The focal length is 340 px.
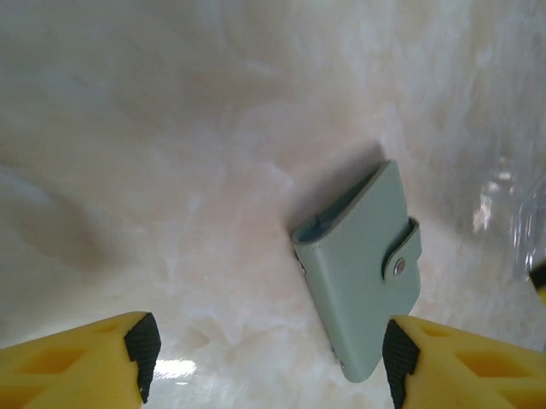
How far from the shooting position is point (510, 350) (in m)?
0.069

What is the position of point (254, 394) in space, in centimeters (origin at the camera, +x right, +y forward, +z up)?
(-0.6, 16.1, -9.0)

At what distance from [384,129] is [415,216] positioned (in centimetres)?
7.1

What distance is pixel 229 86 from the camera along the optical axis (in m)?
0.120

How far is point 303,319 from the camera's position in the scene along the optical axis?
0.562 feet

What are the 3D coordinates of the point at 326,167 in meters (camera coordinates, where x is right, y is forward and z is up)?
(0.028, 0.159, 0.019)

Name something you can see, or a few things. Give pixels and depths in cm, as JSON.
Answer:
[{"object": "card holder", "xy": [363, 273], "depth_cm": 16.8}]

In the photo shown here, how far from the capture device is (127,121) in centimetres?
10.2

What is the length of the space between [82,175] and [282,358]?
0.127 m

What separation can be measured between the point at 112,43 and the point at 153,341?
8.5 cm

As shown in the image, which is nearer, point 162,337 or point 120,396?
point 120,396

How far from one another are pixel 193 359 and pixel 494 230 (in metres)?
0.313

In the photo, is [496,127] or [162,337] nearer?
[162,337]

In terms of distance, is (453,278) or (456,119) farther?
(453,278)

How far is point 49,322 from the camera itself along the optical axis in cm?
10.0

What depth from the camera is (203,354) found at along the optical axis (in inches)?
5.40

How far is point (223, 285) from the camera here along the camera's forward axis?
0.448 feet

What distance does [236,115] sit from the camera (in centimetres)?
12.4
